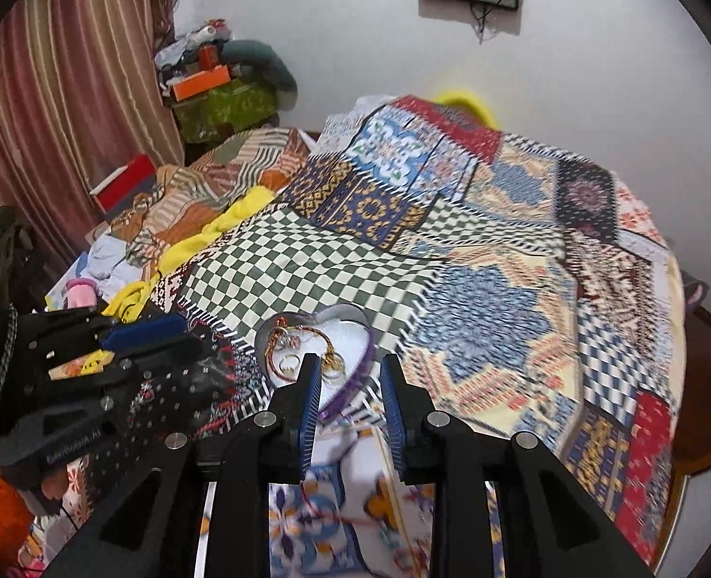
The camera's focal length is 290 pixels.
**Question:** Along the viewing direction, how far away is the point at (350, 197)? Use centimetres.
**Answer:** 42.5 centimeters

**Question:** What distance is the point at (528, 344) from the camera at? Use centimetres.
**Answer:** 21.6 centimeters

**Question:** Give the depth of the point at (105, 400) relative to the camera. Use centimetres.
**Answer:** 8.7 centimeters

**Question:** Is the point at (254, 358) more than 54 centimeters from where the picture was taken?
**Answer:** no

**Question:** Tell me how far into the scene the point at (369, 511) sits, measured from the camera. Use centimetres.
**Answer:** 14.5 centimeters

